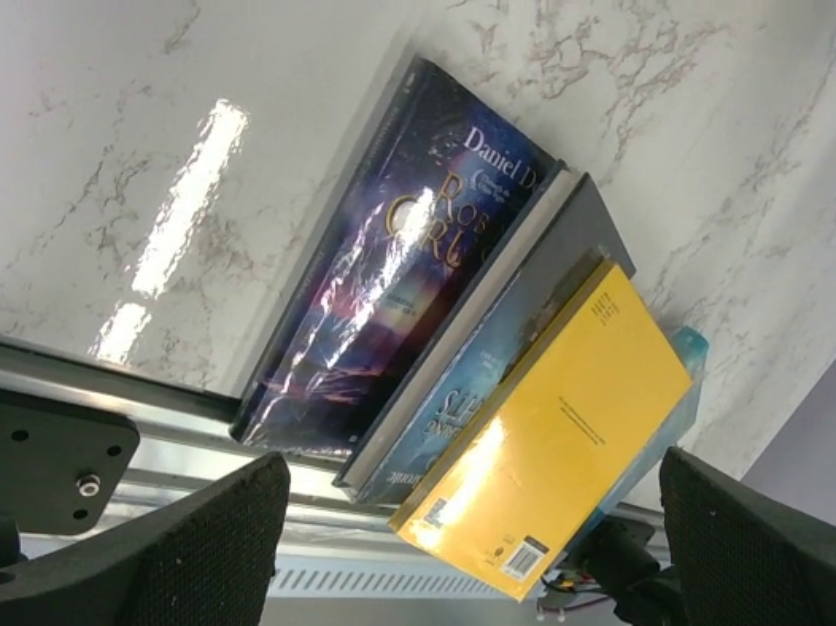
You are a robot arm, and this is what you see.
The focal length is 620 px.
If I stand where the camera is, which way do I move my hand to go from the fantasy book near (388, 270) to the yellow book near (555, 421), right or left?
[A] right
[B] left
[A] right
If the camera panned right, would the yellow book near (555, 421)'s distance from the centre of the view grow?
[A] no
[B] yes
[A] no
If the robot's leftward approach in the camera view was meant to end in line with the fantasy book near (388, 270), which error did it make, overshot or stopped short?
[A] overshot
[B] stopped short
[B] stopped short
